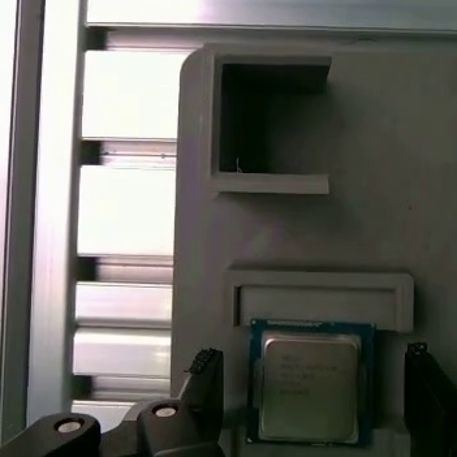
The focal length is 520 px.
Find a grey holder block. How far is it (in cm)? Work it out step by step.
Location: (379, 300)
Endpoints: (226, 295), (413, 303)
Size in pixels = √((413 − 226)² + (303 − 295)²) = 187 px
Real size ≈ 5.7 cm
Depth = focal length × real size / size in pixels = 520 × 5.7 / 187 = 15.9 cm
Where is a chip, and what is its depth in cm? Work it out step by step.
Location: (309, 395)
Endpoints: (308, 443), (312, 323)
Size in pixels = √((312 − 308)² + (443 − 323)²) = 120 px
Real size ≈ 3.5 cm
Depth = focal length × real size / size in pixels = 520 × 3.5 / 120 = 15.2 cm
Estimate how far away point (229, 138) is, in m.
0.146
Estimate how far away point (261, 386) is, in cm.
15.3
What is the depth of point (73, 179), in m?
0.177
